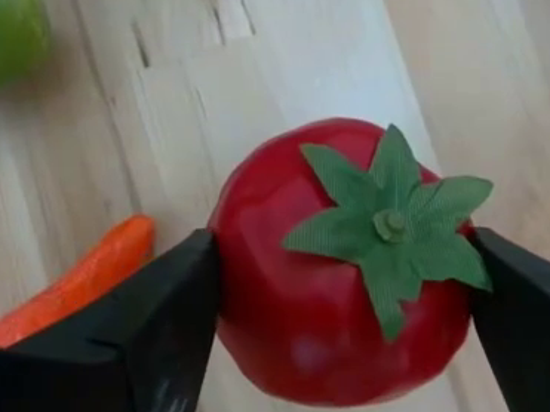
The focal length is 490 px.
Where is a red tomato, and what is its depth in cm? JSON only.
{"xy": [315, 354], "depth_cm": 8.8}
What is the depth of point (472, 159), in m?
0.15
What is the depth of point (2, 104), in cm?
14.7
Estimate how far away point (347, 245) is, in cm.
8.9
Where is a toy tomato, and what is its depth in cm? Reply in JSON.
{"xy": [352, 264], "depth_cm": 8.8}
